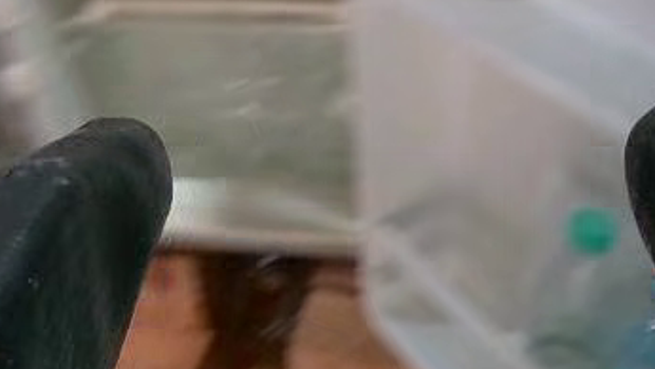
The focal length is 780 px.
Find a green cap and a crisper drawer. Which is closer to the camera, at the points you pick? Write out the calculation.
Green cap: at (589, 229), depth ≈ 51.4 cm
Crisper drawer: at (247, 97), depth ≈ 89.8 cm
Depths: 51.4 < 89.8
Closer to the camera: green cap
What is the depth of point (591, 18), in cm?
48.0
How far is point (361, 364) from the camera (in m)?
0.840
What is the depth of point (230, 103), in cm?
90.6
